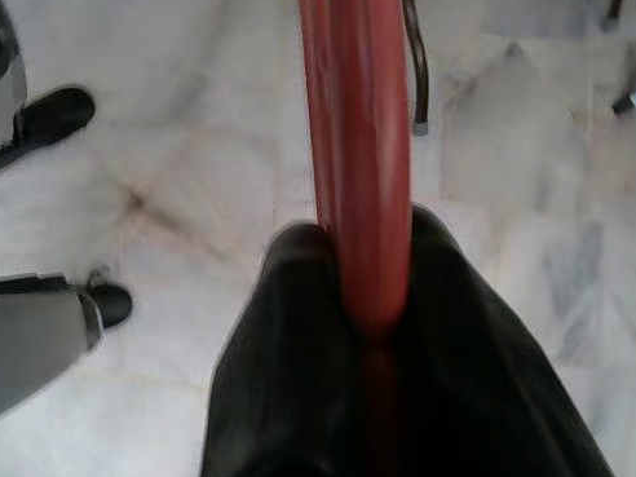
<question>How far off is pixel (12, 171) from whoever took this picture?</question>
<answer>approximately 74.2 cm</answer>
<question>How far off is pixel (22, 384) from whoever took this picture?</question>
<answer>approximately 31.6 cm</answer>
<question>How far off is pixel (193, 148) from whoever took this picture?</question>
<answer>approximately 79.9 cm</answer>
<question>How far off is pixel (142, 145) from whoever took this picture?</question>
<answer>approximately 78.4 cm</answer>
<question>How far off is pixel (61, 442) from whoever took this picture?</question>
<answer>approximately 74.2 cm</answer>
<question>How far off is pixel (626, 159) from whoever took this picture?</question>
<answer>approximately 97.0 cm</answer>
